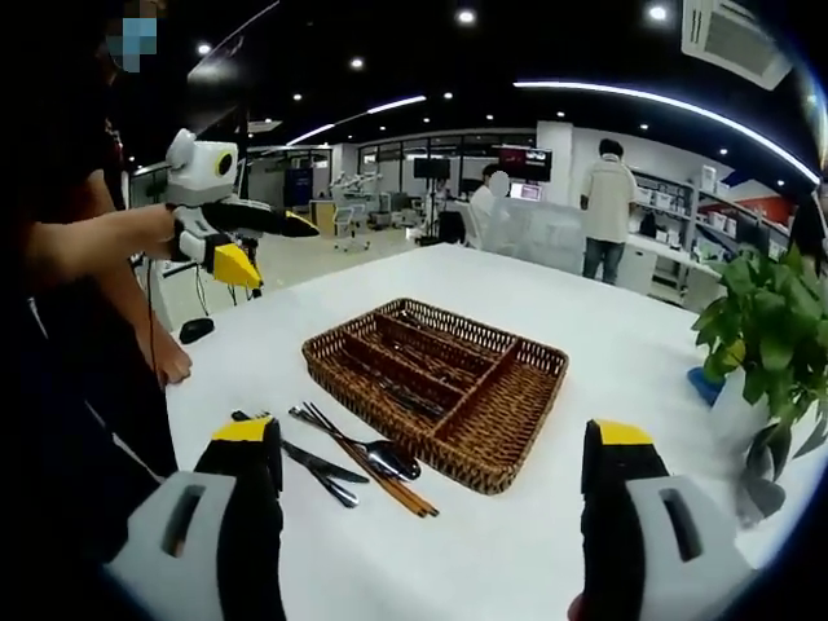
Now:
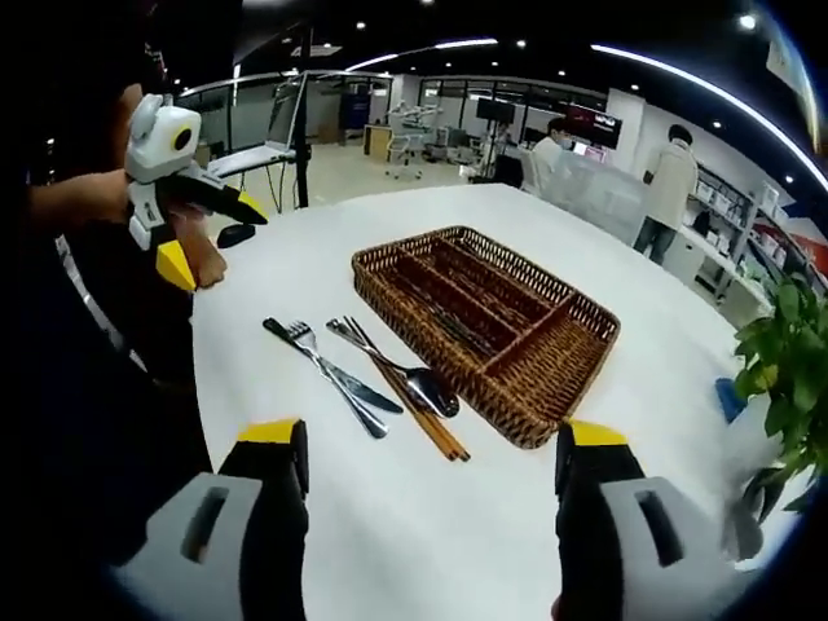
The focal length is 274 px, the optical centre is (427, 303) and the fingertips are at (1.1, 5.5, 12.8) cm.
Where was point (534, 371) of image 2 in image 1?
[489, 423]
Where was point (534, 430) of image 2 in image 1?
[491, 477]
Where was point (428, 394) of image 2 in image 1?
[390, 462]
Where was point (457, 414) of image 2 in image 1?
[419, 476]
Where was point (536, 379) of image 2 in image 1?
[491, 430]
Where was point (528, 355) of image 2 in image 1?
[480, 409]
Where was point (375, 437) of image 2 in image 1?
[348, 508]
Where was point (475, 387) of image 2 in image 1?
[430, 449]
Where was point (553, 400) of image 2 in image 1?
[511, 445]
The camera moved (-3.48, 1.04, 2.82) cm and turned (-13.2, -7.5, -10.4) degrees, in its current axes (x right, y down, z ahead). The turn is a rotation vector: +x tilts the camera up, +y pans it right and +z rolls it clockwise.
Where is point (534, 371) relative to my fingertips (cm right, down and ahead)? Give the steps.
In image 1: (489, 423)
Lens distortion: too large to triangulate
Depth by eye: about 33.1 cm
Right of the camera: about 14.0 cm
Down from the camera: about 9.0 cm
Offset = (right, down, depth) - fingertips = (14.0, 9.0, 33.1) - (1.1, 5.5, 12.8) = (12.9, 3.5, 20.3) cm
Would the fingertips close on that exact spot? no
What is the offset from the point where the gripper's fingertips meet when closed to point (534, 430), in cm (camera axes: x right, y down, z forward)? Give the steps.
In image 1: (491, 477)
Lens distortion: too large to triangulate
Depth by eye: about 23.2 cm
Right of the camera: about 10.5 cm
Down from the camera: about 12.4 cm
Offset = (right, down, depth) - fingertips = (10.5, 12.4, 23.2) - (1.1, 5.5, 12.8) = (9.4, 6.9, 10.4) cm
Would the fingertips close on that exact spot? no
